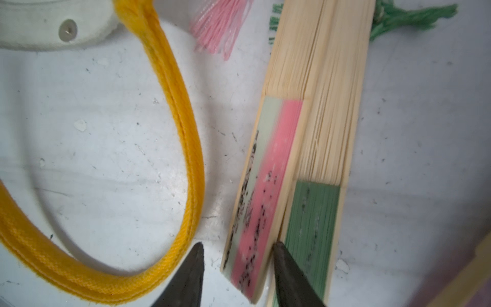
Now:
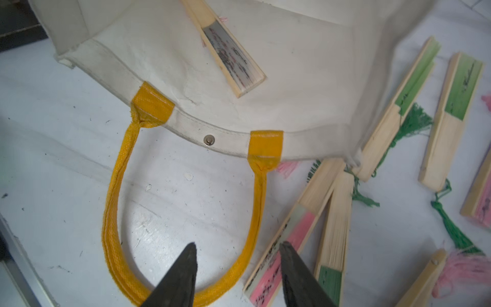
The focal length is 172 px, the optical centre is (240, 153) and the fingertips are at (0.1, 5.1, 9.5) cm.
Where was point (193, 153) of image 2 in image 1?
[70, 84]
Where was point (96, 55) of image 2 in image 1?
out of view
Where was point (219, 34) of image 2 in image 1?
out of view
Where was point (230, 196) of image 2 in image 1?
[147, 130]
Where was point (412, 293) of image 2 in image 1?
out of view
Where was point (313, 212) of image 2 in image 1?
[296, 97]
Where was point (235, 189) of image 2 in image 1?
[150, 114]
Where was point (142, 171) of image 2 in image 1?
[26, 145]
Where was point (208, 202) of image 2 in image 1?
[120, 152]
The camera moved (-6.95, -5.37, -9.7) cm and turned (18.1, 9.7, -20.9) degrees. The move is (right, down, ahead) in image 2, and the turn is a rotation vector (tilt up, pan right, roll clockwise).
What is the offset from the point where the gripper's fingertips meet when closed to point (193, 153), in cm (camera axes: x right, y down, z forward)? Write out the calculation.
Match in image 1: (70, 84)
Lens distortion: small
Without the rotation = (70, 84) rotated by (-18.1, -9.7, 20.9) degrees = (62, 72)
Parallax in x = 62 − 193 = -131 px
Pixels from centre = 62 − 240 = -178 px
Depth = (focal length × move right − pixels from centre × move ahead) ÷ parallax = (172 × (-6.95) − (-178) × (-9.7)) ÷ (-131) = (-1195.4 − 1726.6) ÷ (-131) = -2922 ÷ (-131) = 22.3 cm
Right of the camera = (x − centre x) × depth ÷ focal length = (193 − 240) × 22.3 ÷ 172 = -6.1 cm
Down from the camera = (y − centre y) × depth ÷ focal length = (153 − 153) × 22.3 ÷ 172 = 0.0 cm
From the fingertips = (right, down, depth) − fingertips = (-6.1, 0.0, 22.3) − (0.1, 5.1, 9.5) = (-6.2, -5.1, 12.8) cm
Between the fingers? no
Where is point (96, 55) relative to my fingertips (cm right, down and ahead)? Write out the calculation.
Match in image 1: out of view, so can't triangulate
Estimated depth ≈ 14.8 cm
Right of the camera ≈ -12.4 cm
Down from the camera ≈ -7.9 cm
From the fingertips = (right, down, depth) − fingertips = (-12.4, -7.9, 14.8) − (0.1, 5.1, 9.5) = (-12.5, -13.0, 5.3) cm
Between the fingers? no
